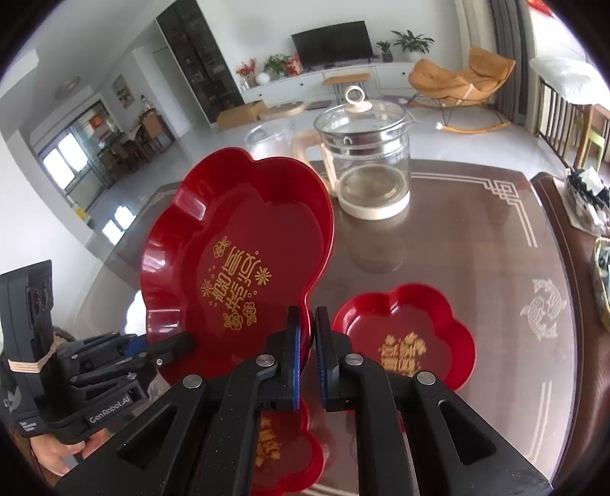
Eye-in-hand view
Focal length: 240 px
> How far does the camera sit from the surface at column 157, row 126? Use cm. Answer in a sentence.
The depth at the surface at column 157, row 126 is 327.0 centimetres.
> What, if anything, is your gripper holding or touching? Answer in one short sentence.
The gripper is holding a red dish with gold decoration by its edge.
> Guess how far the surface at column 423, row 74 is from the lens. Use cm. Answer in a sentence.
The distance from the camera to the surface at column 423, row 74 comes out to 127.1 centimetres.
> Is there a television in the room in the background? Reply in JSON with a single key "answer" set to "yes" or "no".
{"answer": "yes"}
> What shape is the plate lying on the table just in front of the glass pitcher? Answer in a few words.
Flower-shaped, with rounded lobes
